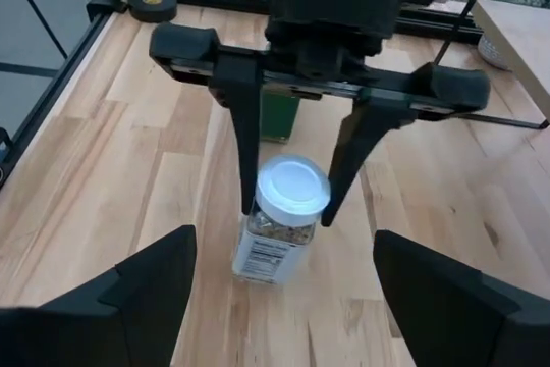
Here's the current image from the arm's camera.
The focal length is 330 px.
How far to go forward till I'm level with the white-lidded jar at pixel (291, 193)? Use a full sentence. The approach-axis offset between the TCP and the white-lidded jar at pixel (291, 193) is 8 cm.
